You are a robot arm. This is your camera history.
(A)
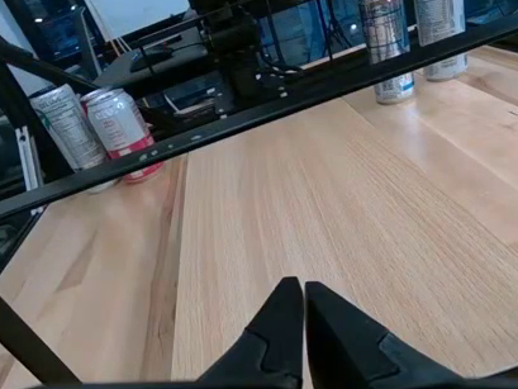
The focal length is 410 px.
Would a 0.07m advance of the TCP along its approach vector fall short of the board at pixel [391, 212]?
yes
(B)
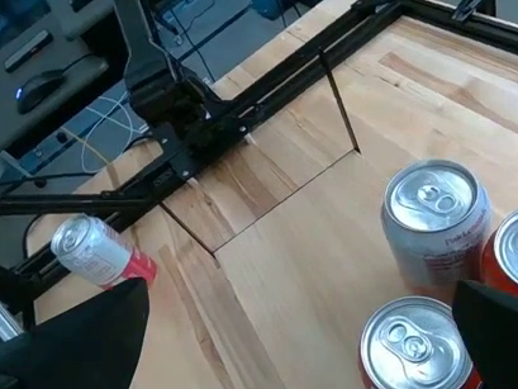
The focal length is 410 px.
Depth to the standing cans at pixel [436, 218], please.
0.242m
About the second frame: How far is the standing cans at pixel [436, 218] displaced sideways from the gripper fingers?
right by 0.085m
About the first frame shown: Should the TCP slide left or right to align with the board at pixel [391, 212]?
right
